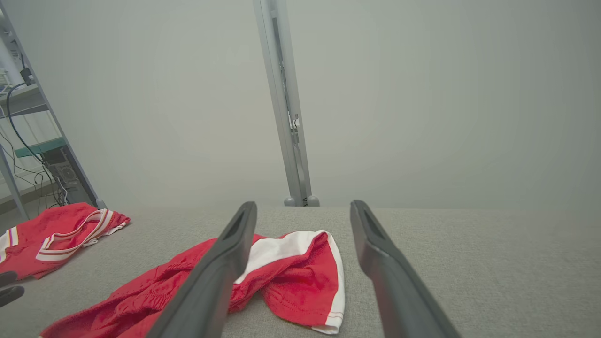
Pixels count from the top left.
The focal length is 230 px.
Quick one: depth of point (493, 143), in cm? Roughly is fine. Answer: 52 centimeters or so.
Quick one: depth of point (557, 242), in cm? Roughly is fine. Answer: 26 centimeters or so.
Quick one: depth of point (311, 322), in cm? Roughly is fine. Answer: 20 centimeters or so.
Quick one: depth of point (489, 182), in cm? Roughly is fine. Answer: 56 centimeters or so.
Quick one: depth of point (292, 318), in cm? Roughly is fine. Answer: 21 centimeters or so.
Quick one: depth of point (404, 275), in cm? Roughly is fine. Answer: 7 centimeters or so.
